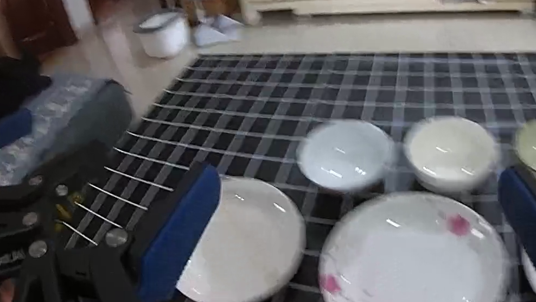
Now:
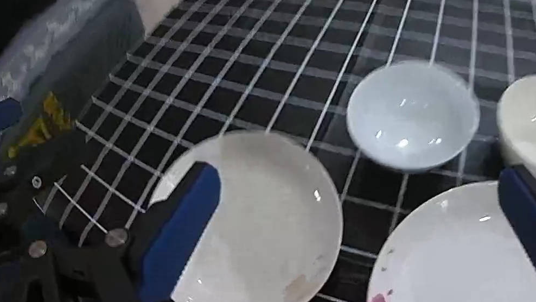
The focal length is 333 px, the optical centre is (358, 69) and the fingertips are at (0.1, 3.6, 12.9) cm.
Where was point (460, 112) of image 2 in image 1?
[379, 149]
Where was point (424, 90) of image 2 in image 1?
[353, 138]
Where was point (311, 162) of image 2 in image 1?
[277, 194]
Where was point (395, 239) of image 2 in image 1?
[338, 238]
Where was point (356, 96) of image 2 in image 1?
[305, 146]
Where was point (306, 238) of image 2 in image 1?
[277, 245]
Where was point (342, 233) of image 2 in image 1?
[305, 242]
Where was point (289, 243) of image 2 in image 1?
[265, 250]
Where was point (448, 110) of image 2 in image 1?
[371, 149]
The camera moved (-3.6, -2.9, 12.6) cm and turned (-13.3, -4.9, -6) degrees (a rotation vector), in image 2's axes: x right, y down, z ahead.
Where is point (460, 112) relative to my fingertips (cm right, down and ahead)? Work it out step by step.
In image 1: (379, 149)
Lens distortion: too large to triangulate
Depth ≈ 28.2 cm
Right of the camera ≈ 9.0 cm
Down from the camera ≈ 3.8 cm
Offset = (right, down, depth) − fingertips = (9.0, 3.8, 28.2) − (0.1, 3.6, 12.9) = (8.9, 0.2, 15.3) cm
Would closing now pinch that exact spot? no
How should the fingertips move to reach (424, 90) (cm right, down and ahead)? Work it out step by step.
In image 1: (353, 138)
Lens distortion: small
With the camera's turn undone = (353, 138) rotated by (13.3, 4.9, 6) degrees = (378, 60)
Parallax in x = 378 − 424 = -46 px
Pixels from centre = 378 − 358 = 20 px
Depth = (focal length × move right − pixels from centre × move ahead) ÷ parallax = (333 × (-3.6) − 20 × 12.6) ÷ (-46) = (-1198.8 − 252) ÷ (-46) = -1450.8 ÷ (-46) = 31.5 cm
Right of the camera = (x − centre x) × depth ÷ focal length = (424 − 358) × 31.5 ÷ 333 = 6.2 cm
Down from the camera = (y − centre y) × depth ÷ focal length = (90 − 69) × 31.5 ÷ 333 = 2.0 cm
Offset = (right, down, depth) − fingertips = (6.2, 2.0, 31.5) − (0.1, 3.6, 12.9) = (6.1, -1.6, 18.6) cm
Would closing now pinch that exact spot? no
